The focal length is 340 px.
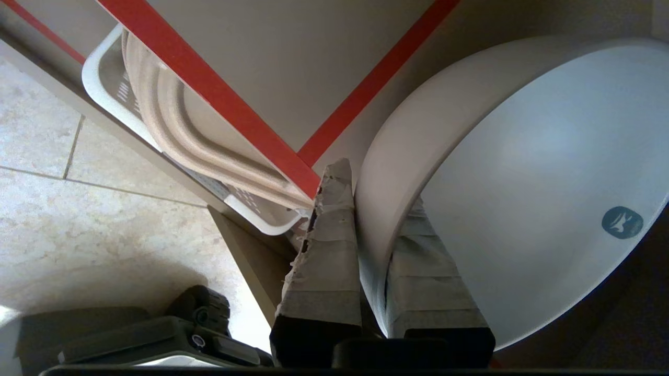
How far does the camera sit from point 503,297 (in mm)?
185

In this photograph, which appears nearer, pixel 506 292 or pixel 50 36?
pixel 506 292

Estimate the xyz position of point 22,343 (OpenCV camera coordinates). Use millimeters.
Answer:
(-424, 206, 459)

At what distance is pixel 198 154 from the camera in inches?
8.50

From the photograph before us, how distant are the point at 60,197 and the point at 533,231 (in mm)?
624

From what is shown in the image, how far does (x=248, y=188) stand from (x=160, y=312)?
569 mm

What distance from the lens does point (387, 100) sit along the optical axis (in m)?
0.15

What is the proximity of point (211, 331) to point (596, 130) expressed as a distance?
553 mm

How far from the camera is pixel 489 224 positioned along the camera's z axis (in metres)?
0.19

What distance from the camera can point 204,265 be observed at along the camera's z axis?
27.06 inches

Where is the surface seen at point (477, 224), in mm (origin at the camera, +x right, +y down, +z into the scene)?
(80, 18, 189)

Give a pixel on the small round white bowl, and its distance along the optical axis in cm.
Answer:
(527,193), 18.4 cm

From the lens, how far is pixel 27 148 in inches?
18.69

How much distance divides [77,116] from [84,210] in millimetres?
151

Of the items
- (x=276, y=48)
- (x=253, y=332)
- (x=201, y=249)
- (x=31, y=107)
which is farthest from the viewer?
(x=253, y=332)

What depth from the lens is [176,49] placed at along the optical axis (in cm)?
10.3

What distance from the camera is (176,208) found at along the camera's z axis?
61.5 centimetres

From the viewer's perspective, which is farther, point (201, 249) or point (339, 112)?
point (201, 249)
